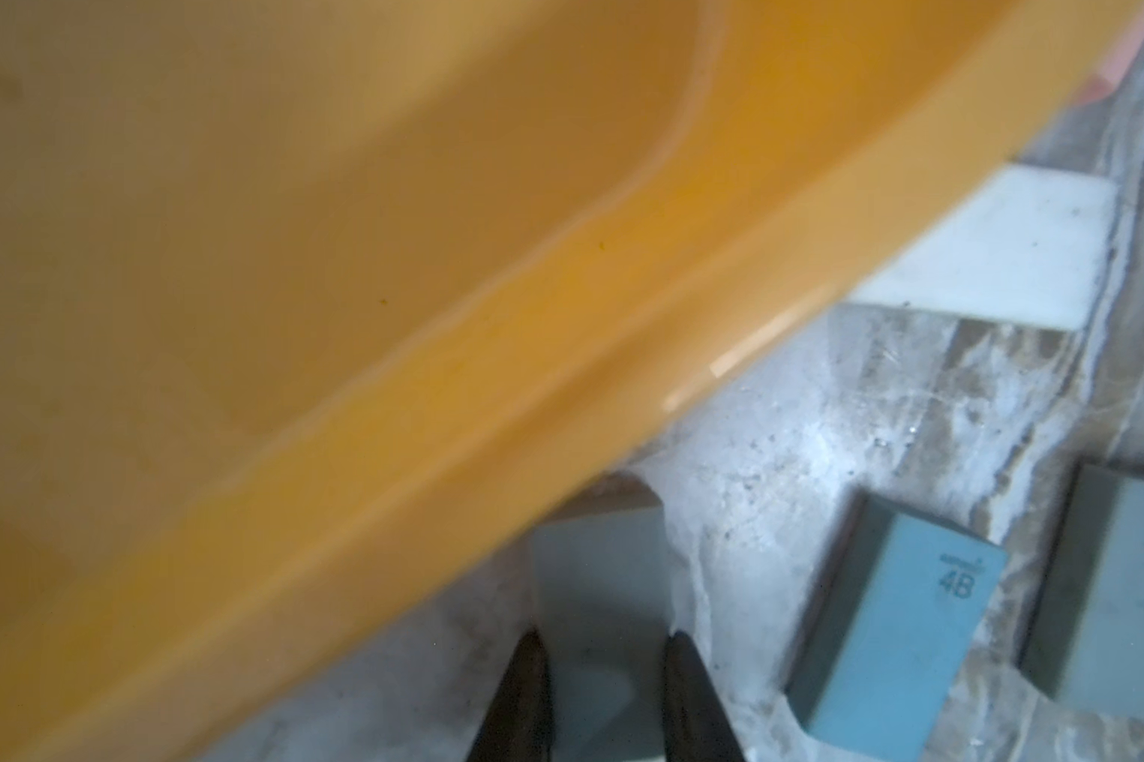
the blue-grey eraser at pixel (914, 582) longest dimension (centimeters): 4
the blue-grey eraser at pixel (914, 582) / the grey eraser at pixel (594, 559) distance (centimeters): 6
